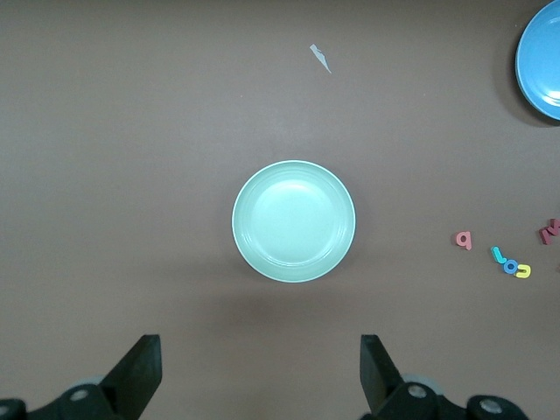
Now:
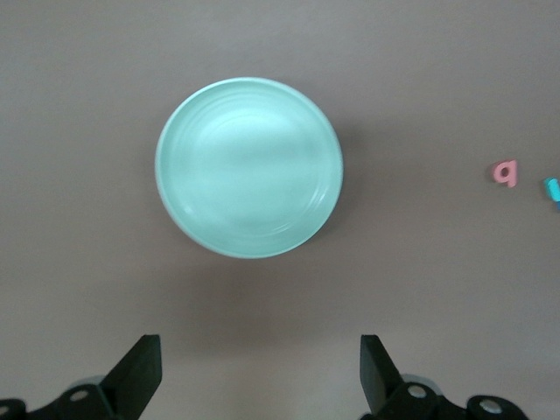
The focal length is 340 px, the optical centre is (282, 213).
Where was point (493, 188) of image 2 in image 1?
[456, 250]
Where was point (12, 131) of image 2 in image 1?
[140, 177]
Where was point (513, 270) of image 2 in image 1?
[475, 315]
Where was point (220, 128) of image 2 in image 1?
[277, 190]
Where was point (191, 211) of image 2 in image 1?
[248, 243]
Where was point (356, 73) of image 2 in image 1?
[366, 165]
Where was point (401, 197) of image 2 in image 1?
[393, 250]
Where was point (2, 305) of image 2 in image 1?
[87, 304]
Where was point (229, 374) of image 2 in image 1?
[250, 388]
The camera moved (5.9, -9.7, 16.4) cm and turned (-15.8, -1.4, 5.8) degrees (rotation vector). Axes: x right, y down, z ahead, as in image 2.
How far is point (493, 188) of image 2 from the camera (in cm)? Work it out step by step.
Same point in image 1: (456, 250)
Lens distortion: small
Corrected for the turn = (456, 250) rotated by (15.8, 1.4, -5.8) degrees = (468, 137)
Shift in y = 137 - 188 = -51 px
Pixels from centre = 137 - 213 = -76 px
Depth = (focal length * move down - pixels from centre * move ahead) / shift = (340 * (-9.7) - (-76) * 16.4) / (-51) = (-3298 - (-1246.4)) / (-51) = -2051.6 / (-51) = 40.2 cm
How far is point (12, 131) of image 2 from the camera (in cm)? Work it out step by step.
Same point in image 1: (140, 177)
Lens distortion: small
Corrected for the turn = (140, 177) rotated by (15.8, 1.4, -5.8) degrees = (133, 93)
Shift in x = 133 - 12 = 121 px
Pixels from centre = 133 - 282 = -149 px
Depth = (focal length * move right - pixels from centre * move ahead) / shift = (340 * 5.9 - (-149) * 16.4) / 121 = (2006 - (-2443.6)) / 121 = 4449.6 / 121 = 36.8 cm
